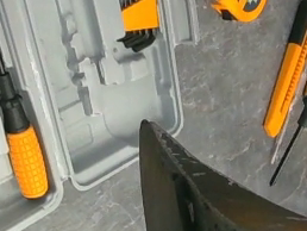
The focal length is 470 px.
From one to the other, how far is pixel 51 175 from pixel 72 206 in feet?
0.191

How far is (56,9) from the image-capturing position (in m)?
0.324

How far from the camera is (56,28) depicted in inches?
12.86

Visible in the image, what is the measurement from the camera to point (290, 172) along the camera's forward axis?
24.40 inches

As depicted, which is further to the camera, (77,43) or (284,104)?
(284,104)

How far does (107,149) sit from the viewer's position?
0.385 m

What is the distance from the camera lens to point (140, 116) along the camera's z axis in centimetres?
40.8

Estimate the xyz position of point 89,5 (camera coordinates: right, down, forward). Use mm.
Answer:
(-46, -81, 335)

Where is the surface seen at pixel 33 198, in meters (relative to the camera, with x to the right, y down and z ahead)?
(-0.087, 0.061, 0.338)

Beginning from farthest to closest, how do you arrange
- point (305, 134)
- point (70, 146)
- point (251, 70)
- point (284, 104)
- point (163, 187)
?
1. point (305, 134)
2. point (284, 104)
3. point (251, 70)
4. point (70, 146)
5. point (163, 187)

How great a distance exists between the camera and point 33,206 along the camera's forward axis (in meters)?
0.337

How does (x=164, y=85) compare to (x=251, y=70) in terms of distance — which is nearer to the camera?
(x=164, y=85)

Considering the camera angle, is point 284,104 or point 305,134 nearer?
point 284,104

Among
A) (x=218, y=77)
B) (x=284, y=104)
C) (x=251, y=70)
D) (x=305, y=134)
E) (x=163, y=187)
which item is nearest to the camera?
(x=163, y=187)

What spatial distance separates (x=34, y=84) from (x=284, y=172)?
0.387 metres

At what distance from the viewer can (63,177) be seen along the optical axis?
34.7 cm

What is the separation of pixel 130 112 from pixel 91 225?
0.104 metres

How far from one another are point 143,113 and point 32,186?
0.124 meters

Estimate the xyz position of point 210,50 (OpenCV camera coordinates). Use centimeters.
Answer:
(5.3, -6.3, 46.1)

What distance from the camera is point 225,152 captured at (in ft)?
1.692

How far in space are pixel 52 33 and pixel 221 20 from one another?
19.6 cm

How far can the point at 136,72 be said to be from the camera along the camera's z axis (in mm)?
374

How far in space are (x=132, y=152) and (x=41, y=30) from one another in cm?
13.0
